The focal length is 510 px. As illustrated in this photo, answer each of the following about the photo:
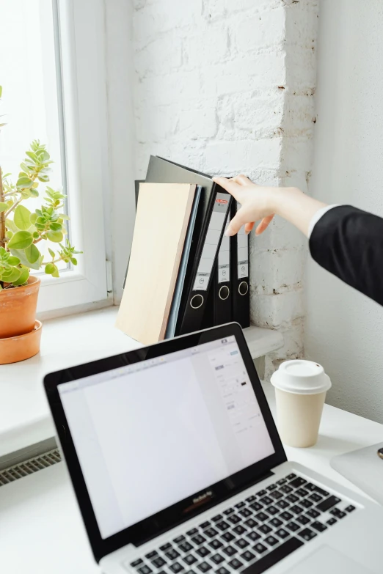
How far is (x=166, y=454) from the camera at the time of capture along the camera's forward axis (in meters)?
0.67

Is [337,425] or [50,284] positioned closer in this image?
[337,425]

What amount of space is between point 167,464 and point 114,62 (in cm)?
109

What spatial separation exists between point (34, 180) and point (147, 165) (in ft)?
1.51

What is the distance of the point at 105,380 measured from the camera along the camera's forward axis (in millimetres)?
648

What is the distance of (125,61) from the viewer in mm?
1380

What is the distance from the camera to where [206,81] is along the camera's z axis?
121cm

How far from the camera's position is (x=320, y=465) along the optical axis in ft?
2.70

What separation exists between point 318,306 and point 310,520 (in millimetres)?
642

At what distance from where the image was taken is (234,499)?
68 centimetres

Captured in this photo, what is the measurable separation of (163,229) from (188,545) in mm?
674

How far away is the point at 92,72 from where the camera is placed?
1314 millimetres

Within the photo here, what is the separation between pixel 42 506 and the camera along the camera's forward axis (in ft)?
2.47

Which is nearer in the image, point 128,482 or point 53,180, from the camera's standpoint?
point 128,482

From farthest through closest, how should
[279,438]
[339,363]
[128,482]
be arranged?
[339,363], [279,438], [128,482]

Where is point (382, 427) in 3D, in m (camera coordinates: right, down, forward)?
(0.35, 0.26, 0.95)

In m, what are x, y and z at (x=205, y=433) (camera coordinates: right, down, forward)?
(0.02, 0.20, 0.71)

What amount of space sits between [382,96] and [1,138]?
2.81 ft

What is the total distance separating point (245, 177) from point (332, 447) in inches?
19.9

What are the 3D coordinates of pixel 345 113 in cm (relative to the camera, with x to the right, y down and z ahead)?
(33, -37, 109)

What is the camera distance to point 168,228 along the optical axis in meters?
1.10

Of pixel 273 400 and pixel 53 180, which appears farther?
pixel 53 180

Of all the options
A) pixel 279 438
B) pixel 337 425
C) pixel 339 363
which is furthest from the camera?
pixel 339 363
